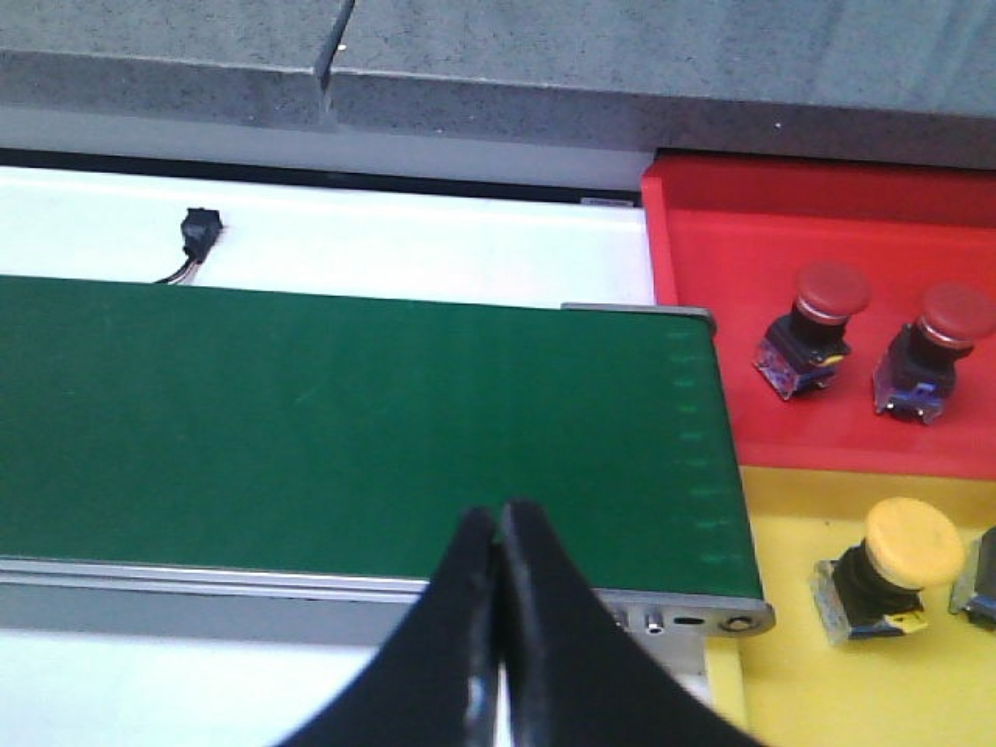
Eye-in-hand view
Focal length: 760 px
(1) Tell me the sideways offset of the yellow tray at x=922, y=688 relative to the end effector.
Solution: right: 0.185 meters
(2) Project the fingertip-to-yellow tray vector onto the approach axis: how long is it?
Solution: approx. 0.170 meters
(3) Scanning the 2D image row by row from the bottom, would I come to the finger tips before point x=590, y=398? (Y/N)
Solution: Y
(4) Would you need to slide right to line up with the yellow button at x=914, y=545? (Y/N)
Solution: Y
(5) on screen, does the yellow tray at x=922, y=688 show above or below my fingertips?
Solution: below
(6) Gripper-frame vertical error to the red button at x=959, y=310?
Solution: down: 0.043 meters
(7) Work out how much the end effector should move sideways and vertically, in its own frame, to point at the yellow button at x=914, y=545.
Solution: right: 0.160 meters and down: 0.104 meters
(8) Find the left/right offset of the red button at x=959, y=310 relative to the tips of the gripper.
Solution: right: 0.227 meters
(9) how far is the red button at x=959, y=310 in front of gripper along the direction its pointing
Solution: approx. 0.273 meters
